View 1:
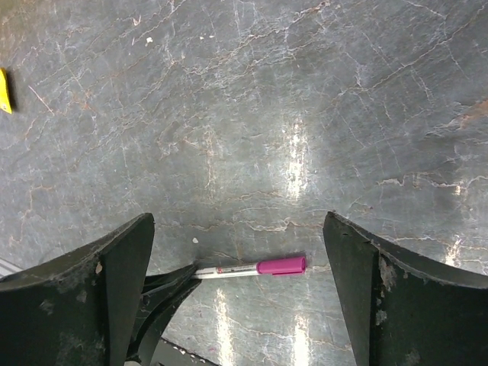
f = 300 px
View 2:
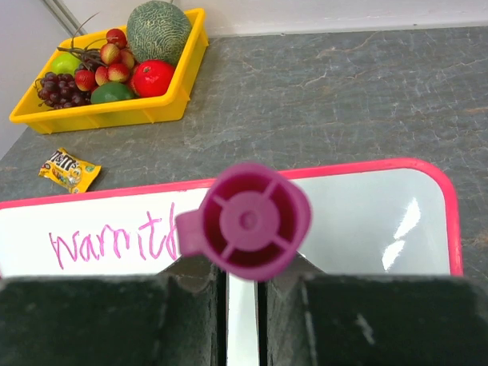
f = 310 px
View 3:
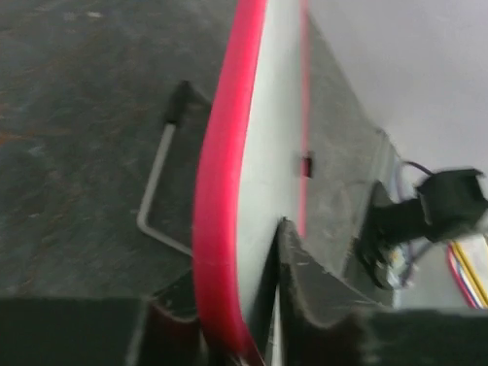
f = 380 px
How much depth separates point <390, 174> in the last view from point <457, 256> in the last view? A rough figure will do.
12 centimeters.
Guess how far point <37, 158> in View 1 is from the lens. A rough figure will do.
46 centimeters.
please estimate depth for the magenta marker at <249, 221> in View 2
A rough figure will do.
6 centimeters.
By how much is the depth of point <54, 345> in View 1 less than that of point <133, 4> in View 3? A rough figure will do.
26 centimeters.
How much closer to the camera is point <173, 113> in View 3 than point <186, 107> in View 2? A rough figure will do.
23 centimeters.
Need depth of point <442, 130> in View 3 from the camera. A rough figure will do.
76 centimeters.
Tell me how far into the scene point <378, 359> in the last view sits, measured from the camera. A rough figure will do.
3 centimeters.
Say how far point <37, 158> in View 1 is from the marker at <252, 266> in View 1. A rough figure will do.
39 centimeters.
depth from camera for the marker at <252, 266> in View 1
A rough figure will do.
27 centimeters.
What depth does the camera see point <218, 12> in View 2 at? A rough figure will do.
62 centimeters.
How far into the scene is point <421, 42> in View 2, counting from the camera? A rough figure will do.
46 centimeters.
